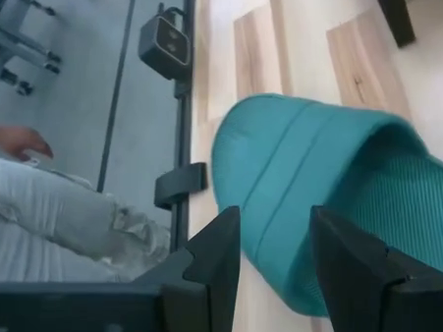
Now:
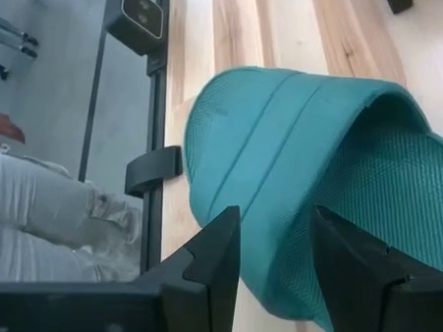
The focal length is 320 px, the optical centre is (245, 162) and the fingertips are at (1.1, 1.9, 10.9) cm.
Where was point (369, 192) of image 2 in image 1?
[376, 205]
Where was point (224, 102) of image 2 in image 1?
[248, 125]
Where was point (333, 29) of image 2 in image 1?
[344, 60]
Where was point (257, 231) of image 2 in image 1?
[280, 238]
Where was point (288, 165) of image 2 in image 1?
[305, 182]
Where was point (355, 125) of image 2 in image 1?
[362, 149]
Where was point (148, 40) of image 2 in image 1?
[176, 66]
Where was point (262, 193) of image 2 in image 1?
[284, 205]
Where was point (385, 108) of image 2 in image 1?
[388, 136]
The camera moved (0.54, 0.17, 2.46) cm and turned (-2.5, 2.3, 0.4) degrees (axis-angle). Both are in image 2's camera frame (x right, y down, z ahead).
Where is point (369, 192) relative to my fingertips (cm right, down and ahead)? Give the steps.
Same point in image 1: (376, 205)
Lens distortion: small
Without the rotation = (376, 205) rotated by (2.5, -2.3, -0.4) degrees = (361, 189)
Disparity in x = 361 - 369 = -8 px, too small to triangulate
Depth ≈ 13.7 cm
Right of the camera = (x - centre x) · depth / focal length = (369 - 245) · 13.7 / 320 = 5.3 cm
Down from the camera = (y - centre y) · depth / focal length = (192 - 162) · 13.7 / 320 = 1.3 cm
Offset = (right, down, depth) - fingertips = (5.3, 1.3, 13.7) - (1.1, 1.9, 10.9) = (4.2, -0.6, 2.8) cm
Would closing now pinch that exact spot? no
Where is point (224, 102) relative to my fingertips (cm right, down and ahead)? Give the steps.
Same point in image 1: (248, 125)
Lens distortion: small
Without the rotation = (248, 125) rotated by (2.5, -2.3, -0.4) degrees = (235, 111)
Disparity in x = 235 - 224 = 11 px
Pixels from centre = 235 - 245 = -10 px
Depth = (focal length · move right - pixels from centre · move ahead) / disparity = (320 · 0.54 - (-10) · 2.46) / 11 = (172.8 - (-24.6)) / 11 = 197.4 / 11 = 17.9 cm
Right of the camera = (x - centre x) · depth / focal length = (224 - 245) · 17.9 / 320 = -1.2 cm
Down from the camera = (y - centre y) · depth / focal length = (102 - 162) · 17.9 / 320 = -3.4 cm
Offset = (right, down, depth) - fingertips = (-1.2, -3.4, 17.9) - (1.1, 1.9, 10.9) = (-2.3, -5.3, 7.0) cm
Would closing now pinch that exact spot? no
